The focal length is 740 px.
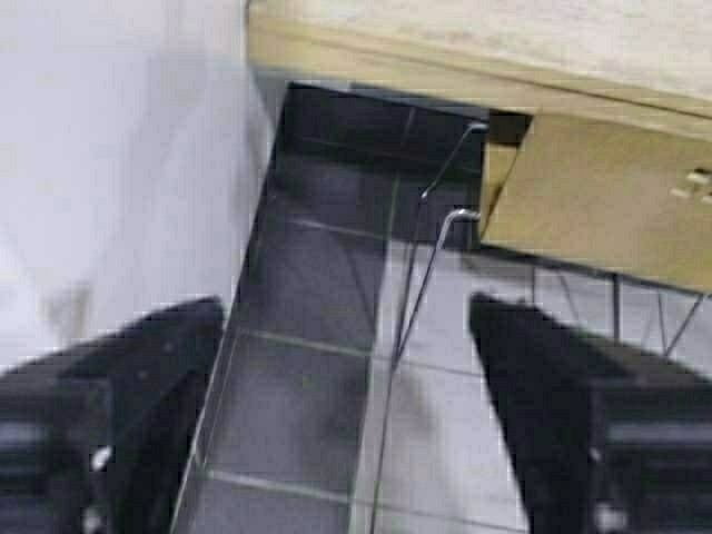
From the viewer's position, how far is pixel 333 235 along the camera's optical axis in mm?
1470

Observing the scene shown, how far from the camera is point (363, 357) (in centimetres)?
135.8

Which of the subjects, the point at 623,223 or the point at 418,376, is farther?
the point at 418,376

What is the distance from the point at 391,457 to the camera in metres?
1.282

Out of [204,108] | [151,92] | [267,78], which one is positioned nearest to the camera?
[151,92]

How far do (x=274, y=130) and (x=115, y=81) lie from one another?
0.877 metres

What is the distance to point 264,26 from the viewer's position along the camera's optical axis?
84.1cm

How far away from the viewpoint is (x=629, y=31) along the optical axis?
88.2 centimetres

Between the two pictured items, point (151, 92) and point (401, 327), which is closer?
point (151, 92)

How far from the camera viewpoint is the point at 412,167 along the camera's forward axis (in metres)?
1.569

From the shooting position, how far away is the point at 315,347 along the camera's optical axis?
1.354m

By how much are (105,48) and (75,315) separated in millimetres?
165

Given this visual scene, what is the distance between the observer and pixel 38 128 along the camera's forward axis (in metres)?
0.359

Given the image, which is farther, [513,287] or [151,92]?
[513,287]

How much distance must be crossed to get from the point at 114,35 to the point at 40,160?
117 mm

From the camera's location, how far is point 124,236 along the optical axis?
541mm

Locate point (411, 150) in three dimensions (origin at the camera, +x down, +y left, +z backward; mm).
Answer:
(-287, -120, -1551)

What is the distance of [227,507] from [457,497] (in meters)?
0.390

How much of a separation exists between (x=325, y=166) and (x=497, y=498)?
0.744m

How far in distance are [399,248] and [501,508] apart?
1.740ft

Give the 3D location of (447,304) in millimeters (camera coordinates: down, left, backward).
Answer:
(34, -183, -1434)

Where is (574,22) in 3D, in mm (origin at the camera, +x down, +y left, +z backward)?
(-315, -263, -878)

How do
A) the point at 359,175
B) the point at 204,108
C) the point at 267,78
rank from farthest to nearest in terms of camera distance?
the point at 359,175, the point at 267,78, the point at 204,108
